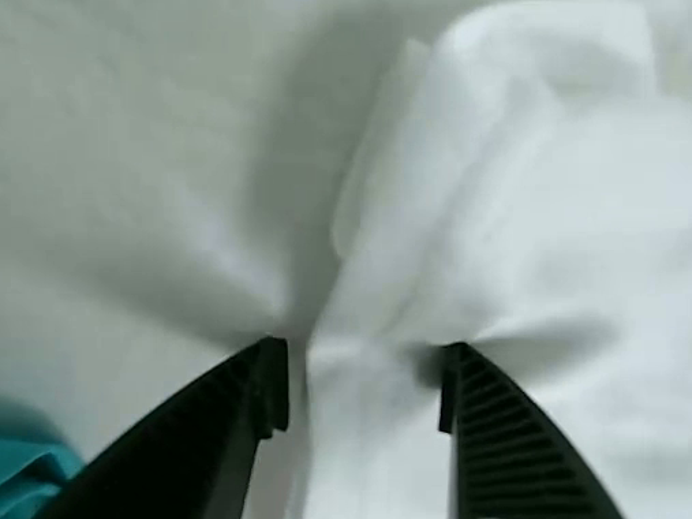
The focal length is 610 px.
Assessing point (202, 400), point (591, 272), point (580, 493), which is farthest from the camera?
point (591, 272)

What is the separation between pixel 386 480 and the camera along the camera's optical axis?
169mm

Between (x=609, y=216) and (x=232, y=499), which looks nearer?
(x=232, y=499)

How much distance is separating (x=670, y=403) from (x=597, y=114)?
0.246ft

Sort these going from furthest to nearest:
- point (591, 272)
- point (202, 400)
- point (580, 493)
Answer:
point (591, 272) > point (202, 400) > point (580, 493)

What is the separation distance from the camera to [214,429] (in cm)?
10.3

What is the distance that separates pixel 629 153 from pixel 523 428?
5.5 cm

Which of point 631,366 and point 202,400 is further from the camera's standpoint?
point 631,366

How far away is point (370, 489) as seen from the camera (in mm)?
171

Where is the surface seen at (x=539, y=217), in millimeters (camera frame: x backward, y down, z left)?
(-123, -8, -38)

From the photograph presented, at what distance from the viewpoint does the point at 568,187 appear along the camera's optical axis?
0.120 m

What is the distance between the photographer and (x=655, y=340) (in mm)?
138

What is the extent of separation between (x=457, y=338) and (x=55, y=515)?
8.6cm

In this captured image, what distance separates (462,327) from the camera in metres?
0.134

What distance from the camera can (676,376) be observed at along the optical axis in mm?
143

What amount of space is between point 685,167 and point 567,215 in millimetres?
22

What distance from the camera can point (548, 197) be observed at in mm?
120

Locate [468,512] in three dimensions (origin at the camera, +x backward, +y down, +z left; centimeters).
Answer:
(-8.5, 3.4, -1.7)

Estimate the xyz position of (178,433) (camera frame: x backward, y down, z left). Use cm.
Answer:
(-10.0, 2.9, 2.8)

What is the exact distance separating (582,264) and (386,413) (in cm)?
5.9

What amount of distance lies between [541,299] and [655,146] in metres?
0.036

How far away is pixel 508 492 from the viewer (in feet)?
0.290

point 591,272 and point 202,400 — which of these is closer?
point 202,400
